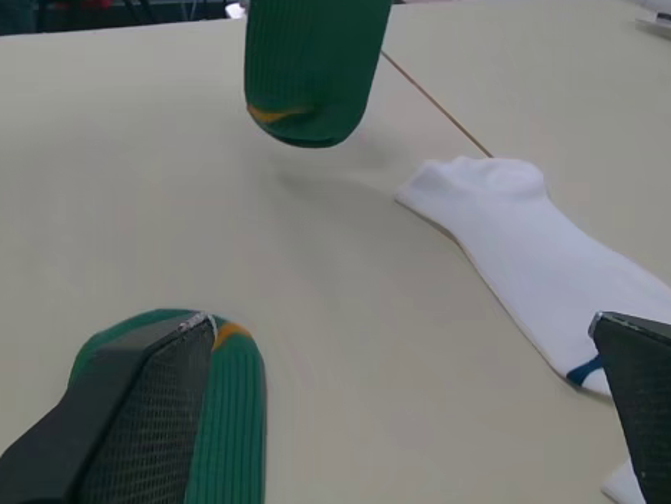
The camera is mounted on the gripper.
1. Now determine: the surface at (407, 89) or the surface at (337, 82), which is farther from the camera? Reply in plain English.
The farther one is the surface at (407, 89).
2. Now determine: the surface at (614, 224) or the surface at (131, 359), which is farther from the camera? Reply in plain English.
The farther one is the surface at (614, 224).
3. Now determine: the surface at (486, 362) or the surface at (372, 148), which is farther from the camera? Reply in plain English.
The farther one is the surface at (372, 148).
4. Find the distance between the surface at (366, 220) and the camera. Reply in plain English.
It's about 13.7 in away.
